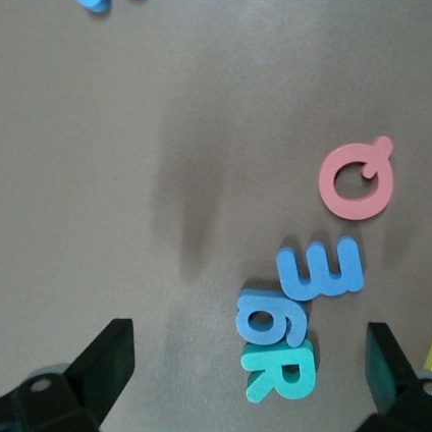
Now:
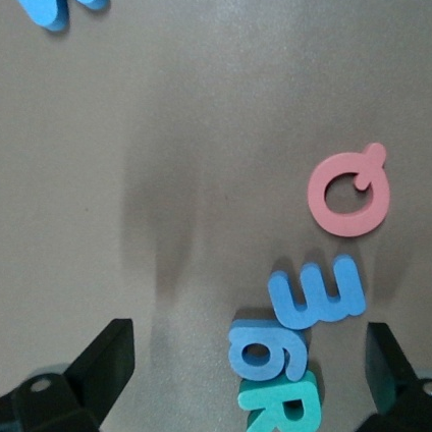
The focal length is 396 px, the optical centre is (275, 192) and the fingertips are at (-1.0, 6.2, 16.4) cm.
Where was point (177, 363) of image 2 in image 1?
[187, 325]
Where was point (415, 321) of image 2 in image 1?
[407, 302]
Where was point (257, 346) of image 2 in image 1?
[262, 314]
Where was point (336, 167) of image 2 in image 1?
[346, 156]
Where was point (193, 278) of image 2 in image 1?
[208, 249]
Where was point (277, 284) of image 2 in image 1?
[285, 259]
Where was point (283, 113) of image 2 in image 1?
[302, 103]
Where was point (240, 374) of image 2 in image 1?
[245, 338]
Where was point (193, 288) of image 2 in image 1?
[207, 258]
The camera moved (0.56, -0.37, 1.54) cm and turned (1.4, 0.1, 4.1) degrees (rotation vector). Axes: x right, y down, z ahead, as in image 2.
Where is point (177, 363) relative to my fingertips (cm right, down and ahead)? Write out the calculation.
Same point in image 1: (187, 325)
Lens distortion: small
Corrected for the turn = (187, 325) rotated by (-1.4, -0.1, -4.1) degrees = (196, 342)
Shift in y = 342 − 363 = -21 px
Pixels from centre = 342 − 192 = 150 px
Depth = (focal length × move down − pixels from centre × move ahead) / shift = (396 × (-0.37) − 150 × 1.54) / (-21) = (-146.52 − 231) / (-21) = -377.52 / (-21) = 18.0 cm
Right of the camera = (x − centre x) × depth / focal length = (177 − 275) × 18.0 / 396 = -4.5 cm
Down from the camera = (y − centre y) × depth / focal length = (363 − 192) × 18.0 / 396 = 7.8 cm
Offset = (right, down, depth) − fingertips = (-4.5, 7.8, 18.0) − (-1.0, 6.2, 16.4) = (-3.5, 1.6, 1.6) cm
If I closed now, would that point be between the fingertips? maybe
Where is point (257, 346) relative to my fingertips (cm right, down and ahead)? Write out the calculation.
Same point in image 1: (262, 314)
Lens distortion: small
Corrected for the turn = (262, 314) rotated by (-1.4, -0.1, -4.1) degrees = (270, 325)
Shift in y = 325 − 346 = -21 px
Pixels from centre = 325 − 192 = 133 px
Depth = (focal length × move down − pixels from centre × move ahead) / shift = (396 × (-0.37) − 133 × 1.54) / (-21) = (-146.52 − 204.82) / (-21) = -351.34 / (-21) = 16.7 cm
Right of the camera = (x − centre x) × depth / focal length = (257 − 275) × 16.7 / 396 = -0.8 cm
Down from the camera = (y − centre y) × depth / focal length = (346 − 192) × 16.7 / 396 = 6.5 cm
Offset = (right, down, depth) − fingertips = (-0.8, 6.5, 16.7) − (-1.0, 6.2, 16.4) = (0.2, 0.3, 0.3) cm
If I closed now, would that point be between the fingertips? yes
